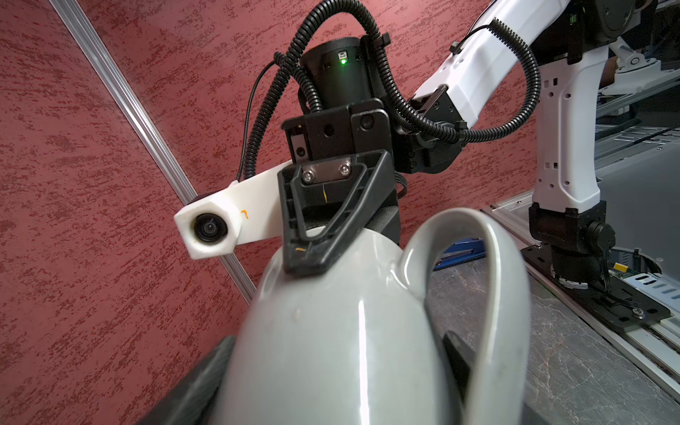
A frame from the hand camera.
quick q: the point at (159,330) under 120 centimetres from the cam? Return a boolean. True
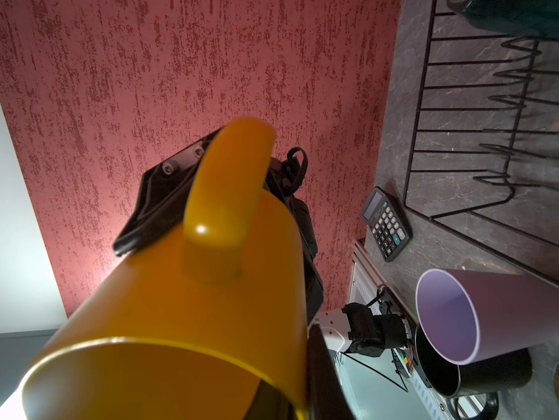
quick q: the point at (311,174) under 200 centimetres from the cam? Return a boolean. True
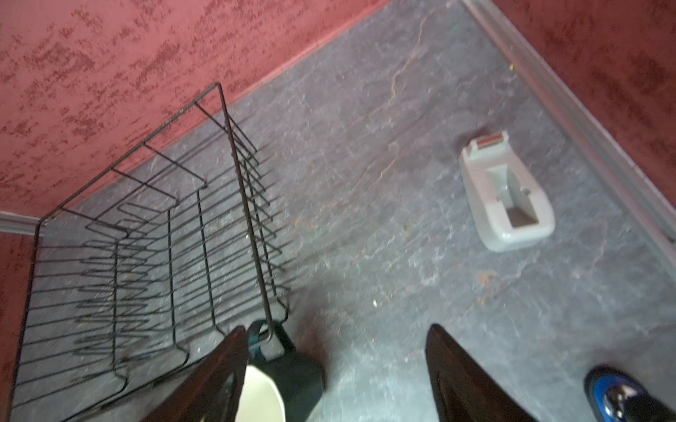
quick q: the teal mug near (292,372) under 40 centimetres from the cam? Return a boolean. True
